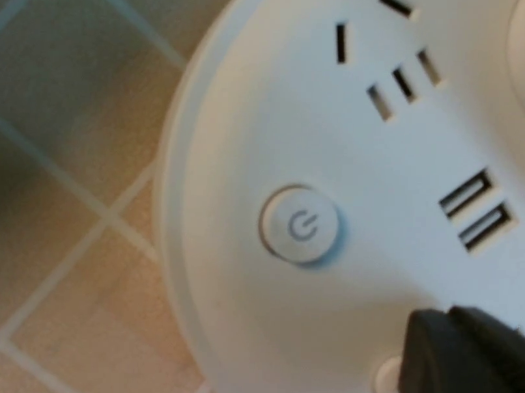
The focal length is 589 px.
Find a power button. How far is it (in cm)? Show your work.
Location: (298, 224)
Endpoints: (262, 211), (336, 238)
Span in pixels = √((336 - 262)² + (238 - 211)²) = 79 px
Real span ≈ 1.6 cm
Distance = focal length · real span / span in pixels = 589 · 1.6 / 79 = 11.9 cm
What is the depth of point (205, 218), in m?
0.11
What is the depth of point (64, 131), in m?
0.14
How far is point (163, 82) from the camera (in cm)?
13.9
